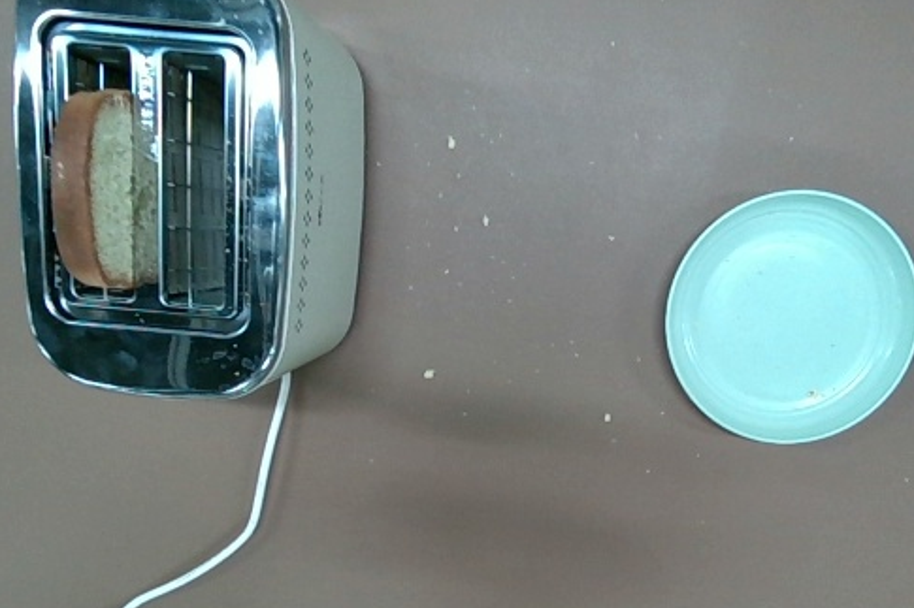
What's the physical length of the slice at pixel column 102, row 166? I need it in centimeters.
9.9 cm end to end.

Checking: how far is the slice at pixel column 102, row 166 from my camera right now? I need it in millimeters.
Close to 368 mm.

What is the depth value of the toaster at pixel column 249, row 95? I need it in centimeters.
It's about 39.3 cm away.

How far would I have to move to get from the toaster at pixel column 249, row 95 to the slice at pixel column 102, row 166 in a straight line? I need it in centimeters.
They're about 8.4 cm apart.

